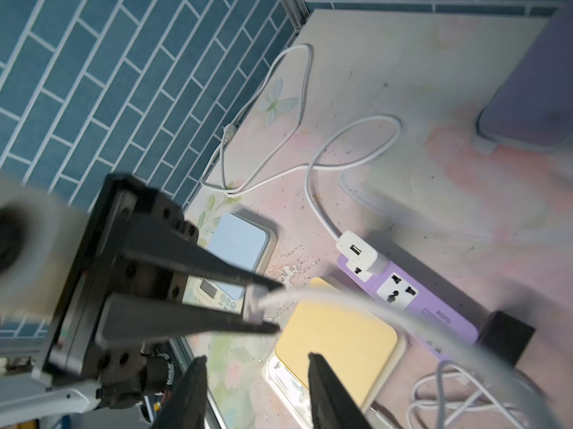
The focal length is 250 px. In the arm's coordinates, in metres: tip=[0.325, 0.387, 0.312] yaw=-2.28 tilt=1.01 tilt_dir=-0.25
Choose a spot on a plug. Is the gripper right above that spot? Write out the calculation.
Plug: pixel (366, 259)
Going straight down, the gripper lands at: (384, 348)
Gap right in the picture: about 0.006 m (as if seen from straight overhead; perspective puts the point's pixel left of the landing spot)
Gap up in the picture: about 0.085 m
Picture right, in the arm's axes = (cos(yaw), sin(yaw)) = (cos(-2.28), sin(-2.28)) = (-0.651, -0.759)
Picture up, in the arm's axes = (-sin(yaw), cos(yaw)) = (0.759, -0.651)
Move = gap right * picture right + gap up * picture up = 0.006 * (-0.651, -0.759) + 0.085 * (0.759, -0.651) = (0.061, -0.060) m
Target = tip + move = (0.325, 0.387) + (0.061, -0.060) = (0.386, 0.327) m
Distance to move = sqrt(0.061^2 + (-0.060)^2) = 0.086 m
Lined up (within 0.02 m)? 0.086 >= 0.02, so no
